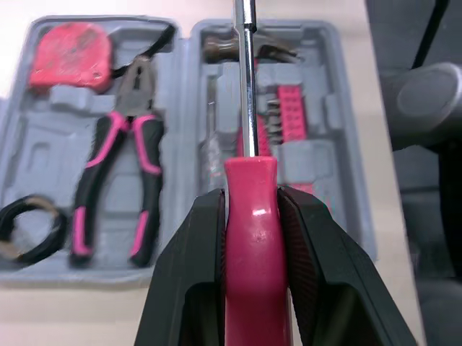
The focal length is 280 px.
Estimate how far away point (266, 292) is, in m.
0.08
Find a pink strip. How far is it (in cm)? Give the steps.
Position in the image: (119, 124)
Edges: (101, 160), (121, 114)
Apparent size = √((121 - 101)² + (160 - 114)²) = 50 px
Real size ≈ 3.7 cm
Distance from the camera = focal length · real size / apparent size = 280 · 3.7 / 50 = 20.7 cm
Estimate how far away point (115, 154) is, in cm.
20.3
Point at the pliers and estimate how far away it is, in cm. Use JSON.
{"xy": [132, 113], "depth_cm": 20.5}
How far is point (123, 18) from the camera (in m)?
0.23
